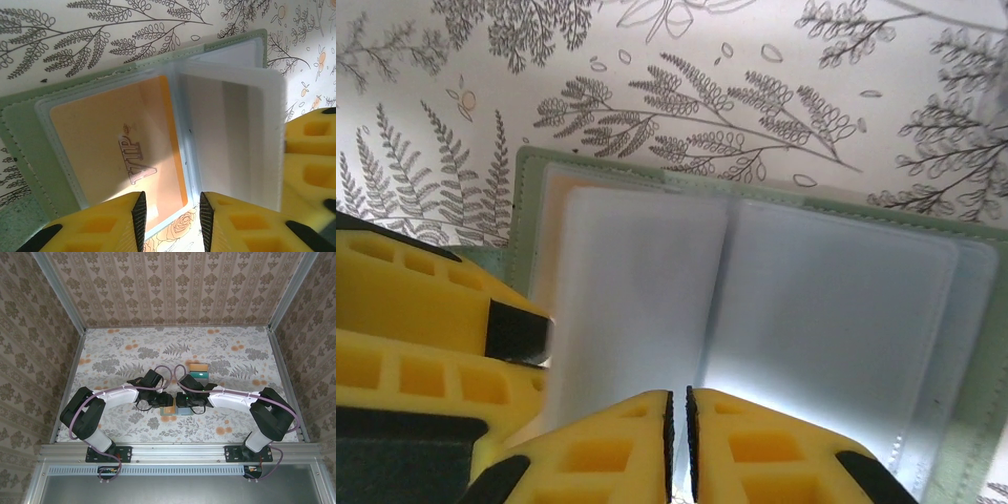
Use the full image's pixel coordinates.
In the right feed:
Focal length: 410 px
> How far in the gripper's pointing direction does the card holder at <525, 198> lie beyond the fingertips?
About 8.0 cm.
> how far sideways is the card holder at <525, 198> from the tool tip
Left: 5.7 cm.
